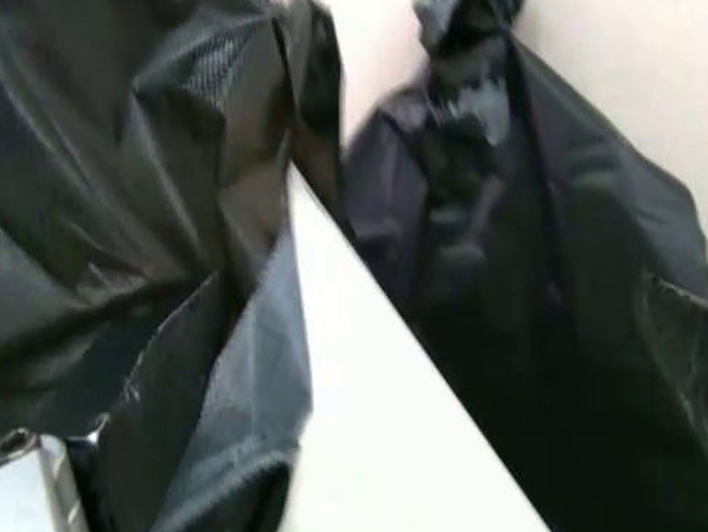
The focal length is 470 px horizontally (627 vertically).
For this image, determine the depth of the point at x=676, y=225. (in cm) approximately 26.8cm
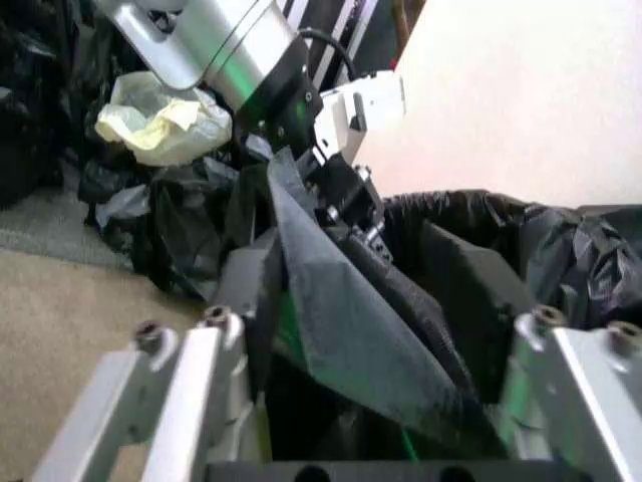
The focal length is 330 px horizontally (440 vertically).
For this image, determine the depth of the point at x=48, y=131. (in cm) approximately 67.2cm
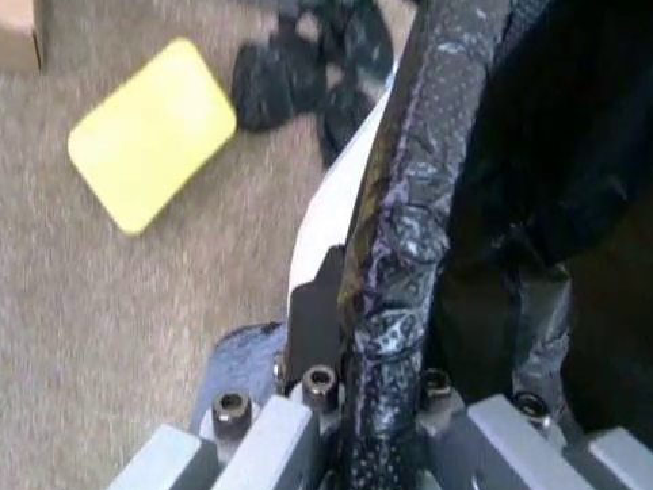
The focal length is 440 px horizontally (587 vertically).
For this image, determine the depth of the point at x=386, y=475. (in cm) approximately 8.1cm
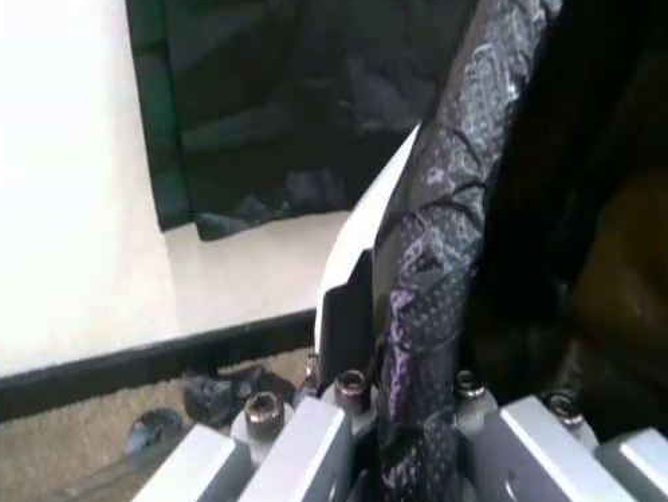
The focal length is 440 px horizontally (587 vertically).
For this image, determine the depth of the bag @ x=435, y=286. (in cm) approximately 8.0cm
